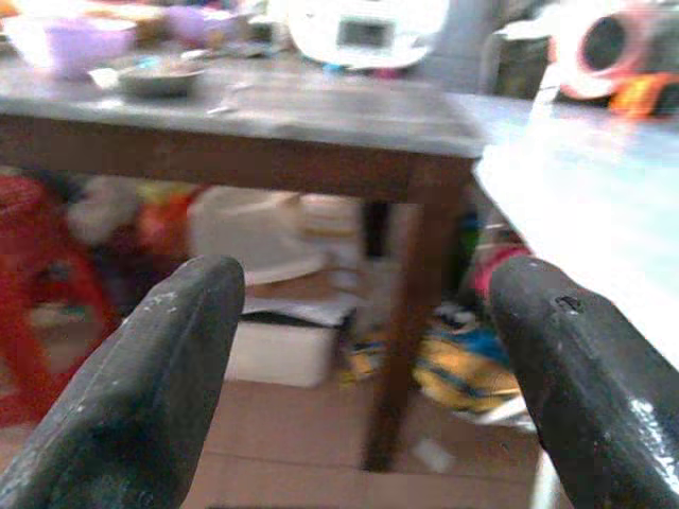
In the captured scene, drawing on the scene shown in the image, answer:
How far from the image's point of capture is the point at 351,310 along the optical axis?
92.7 cm

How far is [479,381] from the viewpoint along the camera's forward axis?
2.708 ft

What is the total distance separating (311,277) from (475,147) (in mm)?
579

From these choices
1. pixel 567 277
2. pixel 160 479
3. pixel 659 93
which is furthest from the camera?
pixel 659 93

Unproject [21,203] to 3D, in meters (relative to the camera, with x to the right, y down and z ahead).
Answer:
(-0.613, -0.095, 0.812)

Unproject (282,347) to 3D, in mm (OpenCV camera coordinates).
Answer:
(-132, 209, 949)

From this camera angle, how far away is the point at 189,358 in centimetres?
6.7

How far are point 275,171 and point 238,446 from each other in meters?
0.644

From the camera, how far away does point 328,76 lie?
0.748 m

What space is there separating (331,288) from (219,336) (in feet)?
2.884

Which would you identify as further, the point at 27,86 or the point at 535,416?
the point at 27,86

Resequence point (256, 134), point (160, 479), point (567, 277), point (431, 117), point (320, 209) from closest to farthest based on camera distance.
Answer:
point (160, 479)
point (567, 277)
point (256, 134)
point (431, 117)
point (320, 209)

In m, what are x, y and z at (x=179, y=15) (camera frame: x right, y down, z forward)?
(-0.328, -0.480, 0.858)

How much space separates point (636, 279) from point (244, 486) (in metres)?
0.816

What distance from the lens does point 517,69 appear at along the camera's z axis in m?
0.939

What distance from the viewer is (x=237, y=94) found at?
1.828 feet

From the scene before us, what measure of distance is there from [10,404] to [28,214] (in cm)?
35.9

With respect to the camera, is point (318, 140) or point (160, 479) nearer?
point (160, 479)

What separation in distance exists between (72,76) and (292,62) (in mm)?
417

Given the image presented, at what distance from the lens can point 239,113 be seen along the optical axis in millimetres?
481

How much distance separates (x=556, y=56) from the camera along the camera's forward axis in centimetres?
73.1

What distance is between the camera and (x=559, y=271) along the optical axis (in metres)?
0.085

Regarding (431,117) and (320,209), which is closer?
(431,117)
